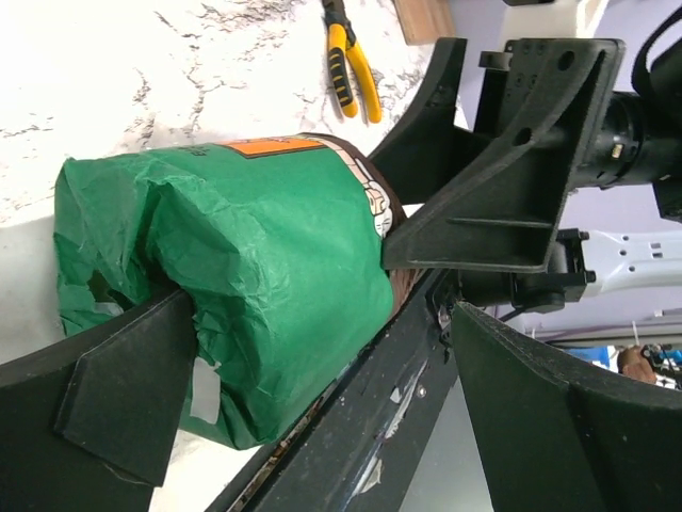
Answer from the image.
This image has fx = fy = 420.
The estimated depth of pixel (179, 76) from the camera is 233mm.
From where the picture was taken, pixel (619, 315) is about 721mm away.
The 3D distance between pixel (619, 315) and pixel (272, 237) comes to 785mm.
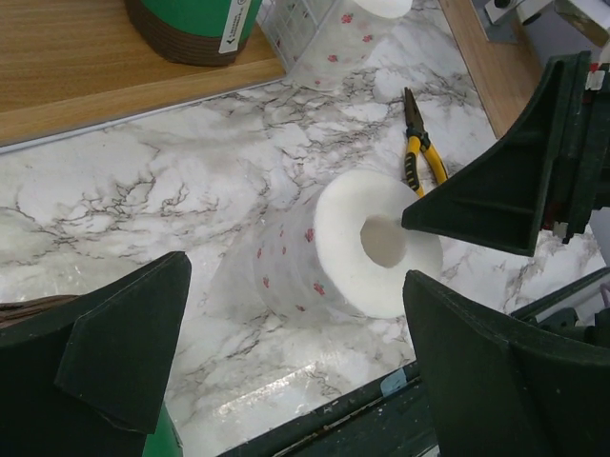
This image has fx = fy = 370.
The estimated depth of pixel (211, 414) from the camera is 285mm.
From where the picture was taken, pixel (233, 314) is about 313mm away.
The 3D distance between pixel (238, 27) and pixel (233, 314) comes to 245mm.
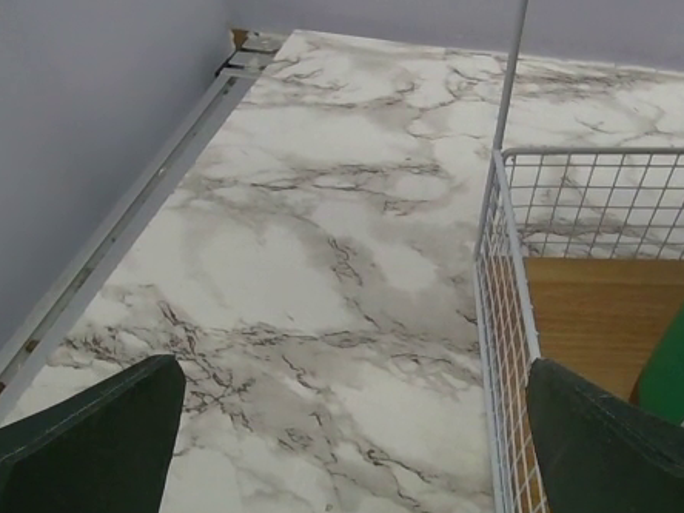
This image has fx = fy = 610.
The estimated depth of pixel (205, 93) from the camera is 528mm.
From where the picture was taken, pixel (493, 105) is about 462mm away.
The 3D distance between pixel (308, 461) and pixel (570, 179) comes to 255mm.
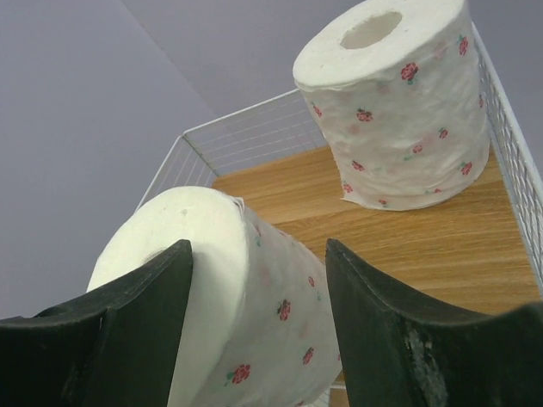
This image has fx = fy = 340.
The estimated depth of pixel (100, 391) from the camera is 70mm.
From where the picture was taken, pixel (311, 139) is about 360mm away.
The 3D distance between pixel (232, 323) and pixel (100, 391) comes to 57mm.
